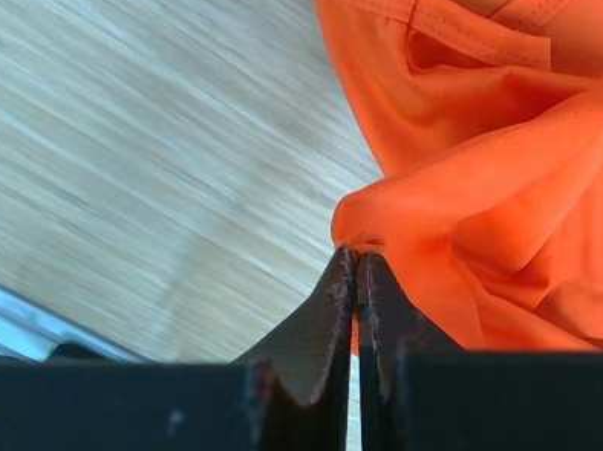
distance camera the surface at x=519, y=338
259 millimetres

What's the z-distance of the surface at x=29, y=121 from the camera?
275 millimetres

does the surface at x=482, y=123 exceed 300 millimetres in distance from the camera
Nope

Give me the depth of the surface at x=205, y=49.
239 millimetres

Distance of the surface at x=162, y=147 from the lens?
270 millimetres

